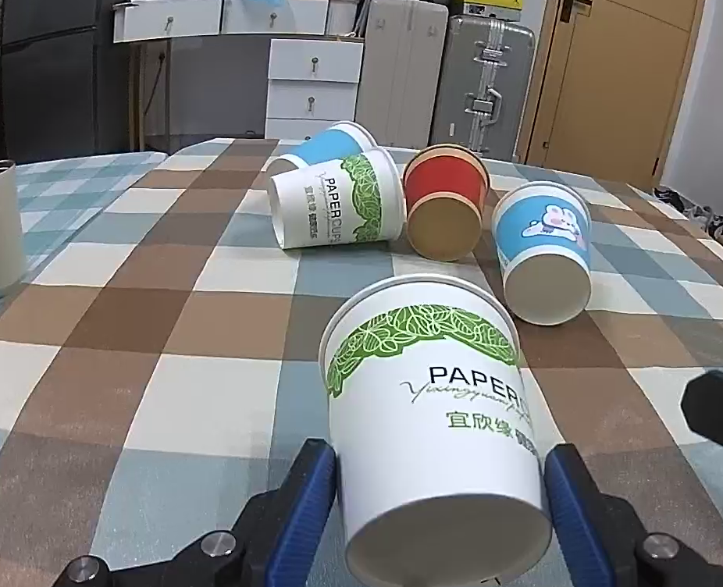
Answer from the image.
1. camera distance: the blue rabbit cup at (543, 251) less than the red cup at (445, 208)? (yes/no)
yes
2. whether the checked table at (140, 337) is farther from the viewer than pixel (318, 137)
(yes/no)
no
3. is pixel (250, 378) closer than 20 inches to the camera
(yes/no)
yes
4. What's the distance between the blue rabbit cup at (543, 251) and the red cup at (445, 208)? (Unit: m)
0.089
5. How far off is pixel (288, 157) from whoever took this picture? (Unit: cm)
37.5
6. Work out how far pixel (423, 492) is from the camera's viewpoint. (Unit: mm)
92
